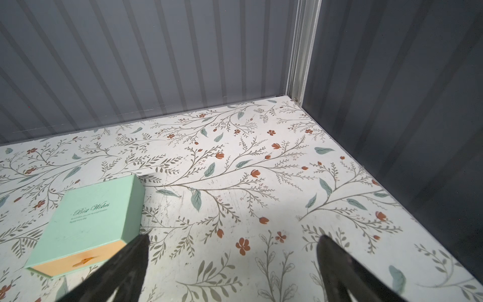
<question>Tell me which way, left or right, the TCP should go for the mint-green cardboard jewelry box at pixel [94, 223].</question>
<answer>left</answer>
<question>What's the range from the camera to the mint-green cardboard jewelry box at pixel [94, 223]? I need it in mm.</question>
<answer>about 190 millimeters</answer>
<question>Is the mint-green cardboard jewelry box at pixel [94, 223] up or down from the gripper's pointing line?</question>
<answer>down</answer>
